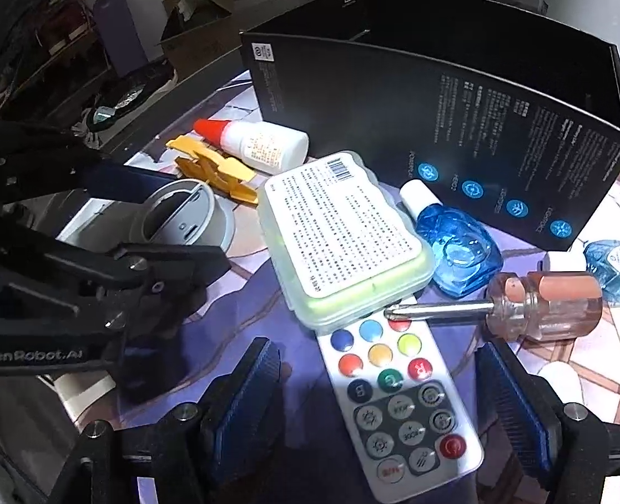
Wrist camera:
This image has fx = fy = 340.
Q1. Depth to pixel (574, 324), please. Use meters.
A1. 0.090

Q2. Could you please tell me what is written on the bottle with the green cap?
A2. The bottle with printed writing on its label actually has a red cap, not a green one.

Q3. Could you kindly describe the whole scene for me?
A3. Several small items are gathered on a patterned surface partly covered by purple-blue cloth, in front of a large black box. They include a clear-handled screwdriver, a plastic case with a printed label, a button-covered remote and a few small bottles. Black robotic gripper parts reach in from the left and along the bottom edge.

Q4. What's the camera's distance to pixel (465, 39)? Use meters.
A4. 0.171

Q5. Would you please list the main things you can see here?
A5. Black box, screwdriver, remote, plastic case, red-capped bottle, blue bottles, yellow clip-like item, round grey object, cloth, robot grippers.

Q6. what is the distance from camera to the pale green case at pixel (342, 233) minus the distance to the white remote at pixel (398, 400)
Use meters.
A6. 0.026

